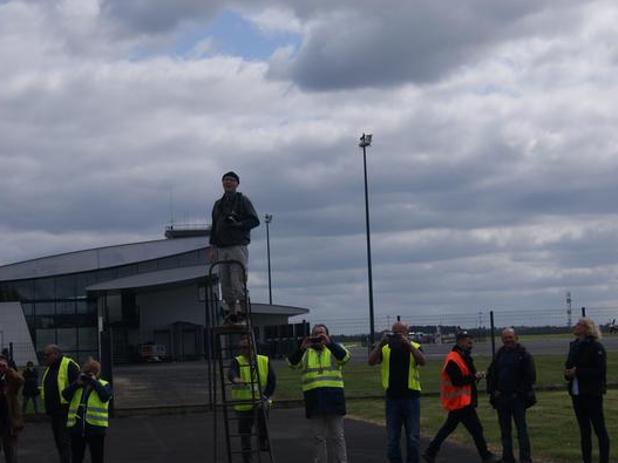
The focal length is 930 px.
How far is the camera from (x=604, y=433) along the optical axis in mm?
12124

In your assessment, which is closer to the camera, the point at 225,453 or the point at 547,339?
the point at 225,453

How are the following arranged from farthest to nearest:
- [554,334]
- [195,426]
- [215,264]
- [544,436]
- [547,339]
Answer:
[547,339], [554,334], [195,426], [544,436], [215,264]

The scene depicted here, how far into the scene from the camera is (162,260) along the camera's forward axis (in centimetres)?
5622

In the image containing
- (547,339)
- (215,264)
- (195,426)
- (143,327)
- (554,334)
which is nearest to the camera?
(215,264)

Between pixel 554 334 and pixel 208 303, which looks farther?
pixel 554 334

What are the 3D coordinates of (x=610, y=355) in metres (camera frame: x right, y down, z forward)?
(12.71, 5.26, 40.17)

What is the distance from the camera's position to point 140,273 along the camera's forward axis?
5466cm

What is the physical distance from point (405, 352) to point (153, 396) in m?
17.6

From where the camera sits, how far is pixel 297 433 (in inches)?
747

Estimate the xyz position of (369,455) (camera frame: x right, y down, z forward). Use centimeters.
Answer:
(100, 371, 1548)

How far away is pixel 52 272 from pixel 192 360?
10277mm

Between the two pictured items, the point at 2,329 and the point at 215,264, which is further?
the point at 2,329

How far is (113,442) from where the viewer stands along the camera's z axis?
18.7 m

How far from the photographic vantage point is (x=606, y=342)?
2240 inches

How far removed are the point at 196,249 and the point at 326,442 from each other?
1779 inches

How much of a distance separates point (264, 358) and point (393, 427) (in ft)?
6.81

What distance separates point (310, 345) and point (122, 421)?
11.5 metres

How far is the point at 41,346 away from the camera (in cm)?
5211

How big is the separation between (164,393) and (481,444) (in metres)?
17.9

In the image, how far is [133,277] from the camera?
52095 mm

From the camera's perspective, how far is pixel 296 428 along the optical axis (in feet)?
64.9

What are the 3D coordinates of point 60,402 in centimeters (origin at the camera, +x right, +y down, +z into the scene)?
(-364, 251, 1341)
